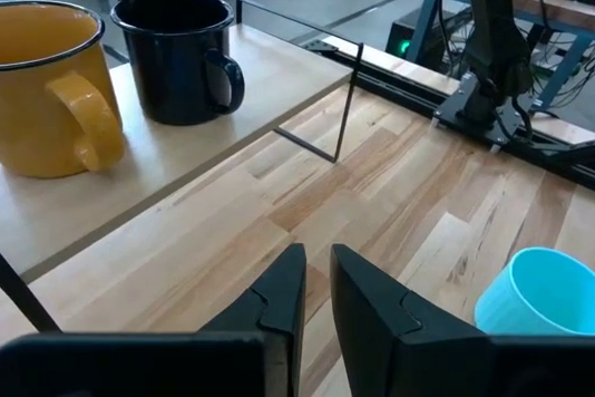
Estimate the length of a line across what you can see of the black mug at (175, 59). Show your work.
Real size ≈ 8.5 cm
Edge pixels: (131, 66), (227, 51)
Size in pixels = √((227 − 131)² + (66 − 51)²) = 97 px
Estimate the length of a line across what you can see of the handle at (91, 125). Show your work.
Real size ≈ 6.4 cm
Edge pixels: (69, 74), (109, 165)
Size in pixels = √((109 − 69)² + (165 − 74)²) = 99 px
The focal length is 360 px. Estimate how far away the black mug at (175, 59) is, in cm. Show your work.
Distance = focal length × real size ÷ size in pixels = 360 × 8.5 ÷ 97 = 31.5 cm
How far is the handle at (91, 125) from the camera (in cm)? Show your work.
Distance = focal length × real size ÷ size in pixels = 360 × 6.4 ÷ 99 = 23.3 cm
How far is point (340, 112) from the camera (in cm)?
66.3
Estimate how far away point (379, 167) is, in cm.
55.9
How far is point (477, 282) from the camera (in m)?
0.424
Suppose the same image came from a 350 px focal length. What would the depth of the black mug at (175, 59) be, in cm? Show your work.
Distance = focal length × real size ÷ size in pixels = 350 × 8.5 ÷ 97 = 30.7 cm
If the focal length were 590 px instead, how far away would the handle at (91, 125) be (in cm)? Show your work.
Distance = focal length × real size ÷ size in pixels = 590 × 6.4 ÷ 99 = 38.1 cm
